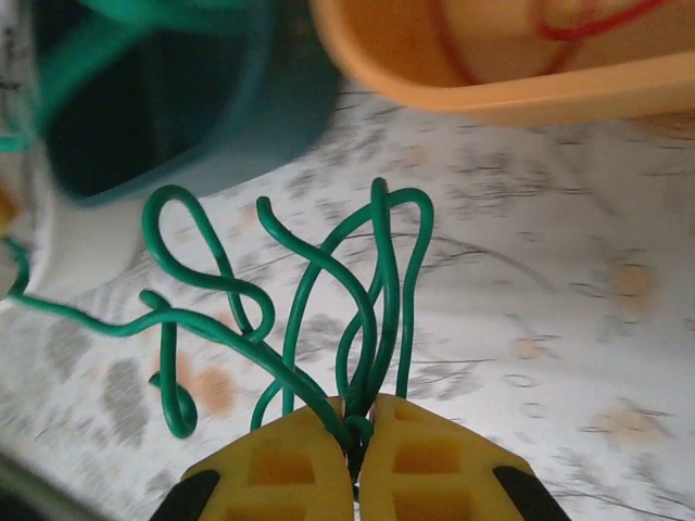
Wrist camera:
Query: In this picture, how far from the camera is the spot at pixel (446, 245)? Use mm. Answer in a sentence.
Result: Measured from the camera, the spot at pixel (446, 245) is 174 mm away.
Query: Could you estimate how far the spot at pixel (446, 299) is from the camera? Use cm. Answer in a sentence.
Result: Looking through the camera, the spot at pixel (446, 299) is about 17.3 cm away.
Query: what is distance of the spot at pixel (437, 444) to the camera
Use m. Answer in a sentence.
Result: Measured from the camera, the spot at pixel (437, 444) is 0.071 m away.
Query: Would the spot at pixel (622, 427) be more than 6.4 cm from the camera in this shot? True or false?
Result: true
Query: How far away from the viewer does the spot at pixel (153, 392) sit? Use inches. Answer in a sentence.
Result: From the lens, the spot at pixel (153, 392) is about 10.9 in away.
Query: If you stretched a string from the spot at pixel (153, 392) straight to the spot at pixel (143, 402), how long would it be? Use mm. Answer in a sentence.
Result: The spot at pixel (143, 402) lies at a distance from the spot at pixel (153, 392) of about 14 mm.
